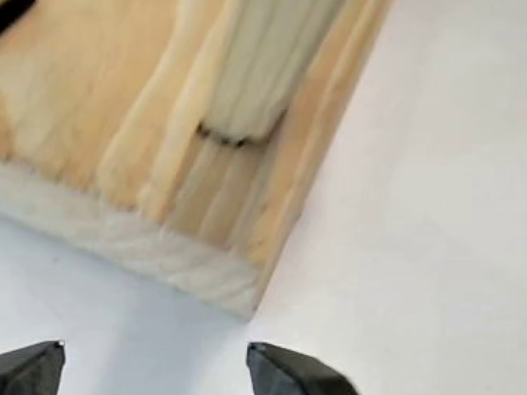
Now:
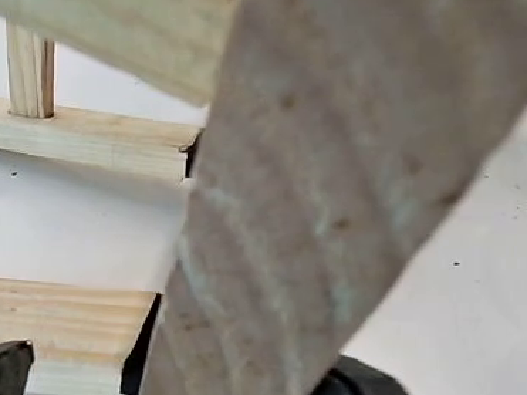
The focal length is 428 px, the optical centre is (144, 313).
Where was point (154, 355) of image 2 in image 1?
moved
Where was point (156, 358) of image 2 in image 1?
moved
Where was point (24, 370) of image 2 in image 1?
on the gripper
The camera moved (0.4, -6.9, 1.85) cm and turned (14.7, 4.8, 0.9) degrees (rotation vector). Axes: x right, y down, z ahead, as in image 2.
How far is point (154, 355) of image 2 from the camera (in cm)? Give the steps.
In image 1: it moved, so can't triangulate
Depth ≈ 7.9 cm
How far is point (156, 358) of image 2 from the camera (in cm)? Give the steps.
In image 1: it moved, so can't triangulate
Depth ≈ 7.9 cm
